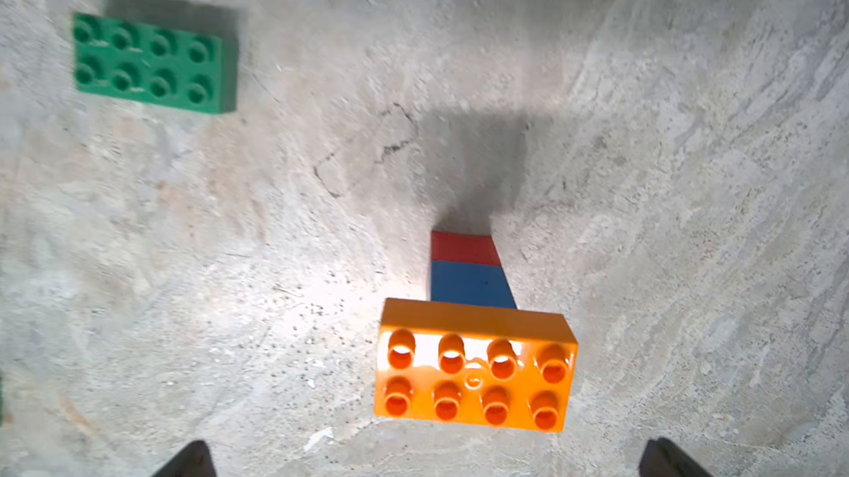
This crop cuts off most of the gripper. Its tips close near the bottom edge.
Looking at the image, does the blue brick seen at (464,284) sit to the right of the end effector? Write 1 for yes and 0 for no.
1
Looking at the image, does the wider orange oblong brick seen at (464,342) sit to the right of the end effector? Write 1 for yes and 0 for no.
1
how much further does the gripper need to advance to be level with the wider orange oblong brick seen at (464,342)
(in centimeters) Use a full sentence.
In the pointing direction, the distance still to close between the jaws and the wider orange oblong brick seen at (464,342) is 4.6 cm.
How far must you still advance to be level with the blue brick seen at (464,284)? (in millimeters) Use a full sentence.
The fingertips would draw even with the blue brick seen at (464,284) after a forward move of 84 mm.
